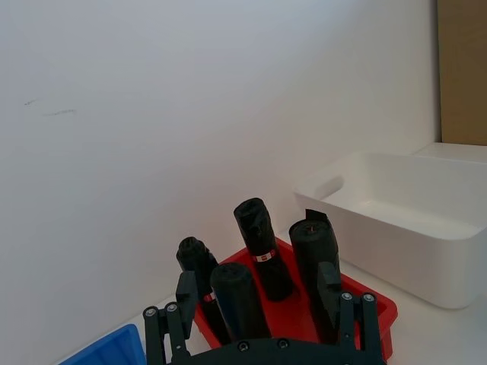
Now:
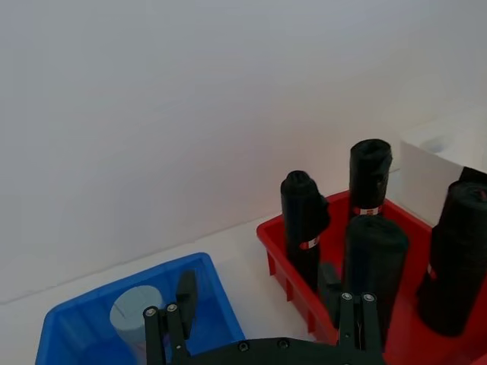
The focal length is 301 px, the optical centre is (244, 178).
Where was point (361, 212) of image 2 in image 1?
[257, 259]
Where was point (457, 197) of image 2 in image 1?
[294, 235]
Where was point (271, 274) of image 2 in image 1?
[200, 331]
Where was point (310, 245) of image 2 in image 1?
[212, 297]
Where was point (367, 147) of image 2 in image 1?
[246, 207]
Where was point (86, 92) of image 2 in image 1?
[11, 207]
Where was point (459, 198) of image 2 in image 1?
[295, 235]
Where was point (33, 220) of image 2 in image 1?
out of view
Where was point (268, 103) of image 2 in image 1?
[177, 183]
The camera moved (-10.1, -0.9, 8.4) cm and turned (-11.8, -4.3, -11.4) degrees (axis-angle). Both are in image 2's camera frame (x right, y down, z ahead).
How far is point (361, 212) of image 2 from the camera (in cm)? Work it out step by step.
Match in image 1: (257, 259)
Lens distortion: small
With the camera's turn undone = (257, 259) rotated by (11.8, 4.3, 11.4) degrees = (269, 199)
Parallax in x = 269 − 361 = -92 px
Pixels from centre = 269 − 244 = 25 px
Depth = (focal length × move right − pixels from centre × move ahead) ÷ parallax = (301 × (-10.1) − 25 × 8.4) ÷ (-92) = (-3040.1 − 210) ÷ (-92) = -3250.1 ÷ (-92) = 35.3 cm
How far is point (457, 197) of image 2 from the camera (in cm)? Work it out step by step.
Match in image 1: (294, 235)
Lens distortion: small
With the camera's turn undone = (294, 235) rotated by (11.8, 4.3, 11.4) degrees = (310, 184)
Parallax in x = 310 − 457 = -147 px
Pixels from centre = 310 − 244 = 66 px
Depth = (focal length × move right − pixels from centre × move ahead) ÷ parallax = (301 × (-10.1) − 66 × 8.4) ÷ (-147) = (-3040.1 − 554.4) ÷ (-147) = -3594.5 ÷ (-147) = 24.5 cm
